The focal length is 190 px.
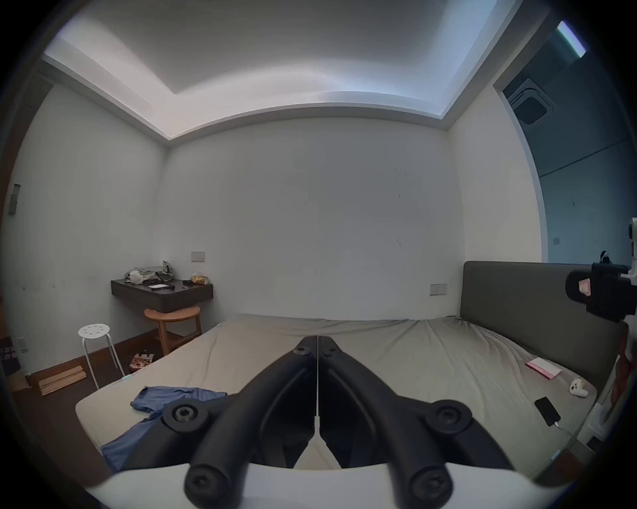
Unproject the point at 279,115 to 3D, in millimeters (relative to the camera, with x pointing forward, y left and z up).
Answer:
(1480, 379, 1365)

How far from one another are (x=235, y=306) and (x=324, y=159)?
1.514 meters

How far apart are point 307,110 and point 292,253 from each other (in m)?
1.350

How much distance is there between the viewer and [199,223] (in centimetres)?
159.0

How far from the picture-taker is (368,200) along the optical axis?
57.12 inches

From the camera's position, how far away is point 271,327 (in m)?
1.257

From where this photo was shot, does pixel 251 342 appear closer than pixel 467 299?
Yes

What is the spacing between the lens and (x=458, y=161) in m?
1.335

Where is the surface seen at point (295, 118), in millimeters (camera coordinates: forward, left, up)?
(1528, 226, 1346)

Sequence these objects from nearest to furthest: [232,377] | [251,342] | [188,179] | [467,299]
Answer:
[232,377]
[251,342]
[467,299]
[188,179]

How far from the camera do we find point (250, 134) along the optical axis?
1571mm

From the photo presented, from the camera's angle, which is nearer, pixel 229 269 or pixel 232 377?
pixel 232 377

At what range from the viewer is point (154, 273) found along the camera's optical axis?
1264mm

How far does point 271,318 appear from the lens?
1445 millimetres

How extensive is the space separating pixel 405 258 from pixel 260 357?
4.103ft

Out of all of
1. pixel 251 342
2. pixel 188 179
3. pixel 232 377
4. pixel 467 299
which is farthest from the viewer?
pixel 188 179

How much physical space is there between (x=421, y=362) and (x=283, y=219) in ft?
4.540

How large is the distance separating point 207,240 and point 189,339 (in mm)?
907

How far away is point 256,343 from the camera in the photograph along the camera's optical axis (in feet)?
3.257

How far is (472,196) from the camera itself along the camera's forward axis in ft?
4.022

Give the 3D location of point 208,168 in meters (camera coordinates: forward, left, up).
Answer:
(1.603, 1.139, 0.896)

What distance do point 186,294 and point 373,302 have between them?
1468 mm

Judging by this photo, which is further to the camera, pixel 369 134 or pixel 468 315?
pixel 369 134
